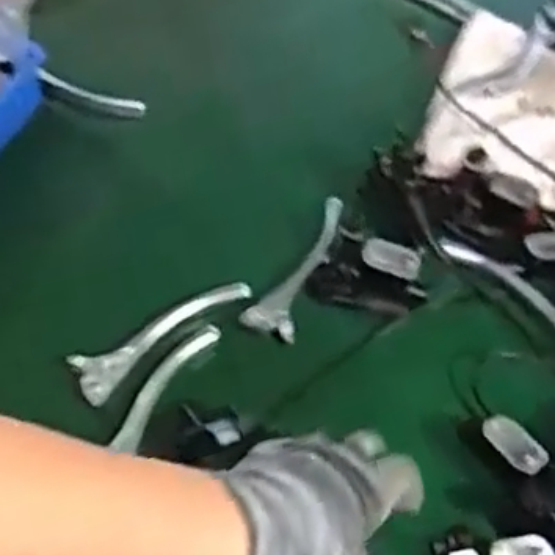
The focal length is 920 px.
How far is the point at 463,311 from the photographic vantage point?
2.297 feet

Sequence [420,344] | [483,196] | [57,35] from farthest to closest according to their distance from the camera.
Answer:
[57,35]
[483,196]
[420,344]

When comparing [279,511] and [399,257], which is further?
[399,257]

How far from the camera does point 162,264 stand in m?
0.73

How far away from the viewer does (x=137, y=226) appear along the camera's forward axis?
0.76 metres

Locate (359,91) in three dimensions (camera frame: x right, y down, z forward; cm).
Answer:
(7.6, -17.3, 84.6)

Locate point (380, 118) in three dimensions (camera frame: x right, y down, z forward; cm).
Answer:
(9.2, -14.4, 82.3)

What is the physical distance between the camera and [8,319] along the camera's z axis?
2.300ft

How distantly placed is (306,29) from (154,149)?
0.21 meters

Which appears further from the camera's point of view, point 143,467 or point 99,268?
point 99,268

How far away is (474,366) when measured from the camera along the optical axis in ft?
2.20

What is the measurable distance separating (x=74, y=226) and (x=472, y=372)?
339 mm

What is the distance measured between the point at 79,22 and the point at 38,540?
649mm

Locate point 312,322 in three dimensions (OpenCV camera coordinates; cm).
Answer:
(2.6, 3.3, 69.5)

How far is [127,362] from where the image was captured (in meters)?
0.64

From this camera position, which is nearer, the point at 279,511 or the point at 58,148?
the point at 279,511

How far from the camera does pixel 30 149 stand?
78.5 centimetres

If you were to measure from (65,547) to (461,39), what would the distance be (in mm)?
684

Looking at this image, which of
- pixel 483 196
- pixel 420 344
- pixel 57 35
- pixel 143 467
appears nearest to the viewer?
pixel 143 467

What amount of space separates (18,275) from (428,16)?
49.6cm

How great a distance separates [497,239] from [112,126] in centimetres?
34.6

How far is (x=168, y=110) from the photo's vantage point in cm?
82.9

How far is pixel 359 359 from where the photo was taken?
0.69 m
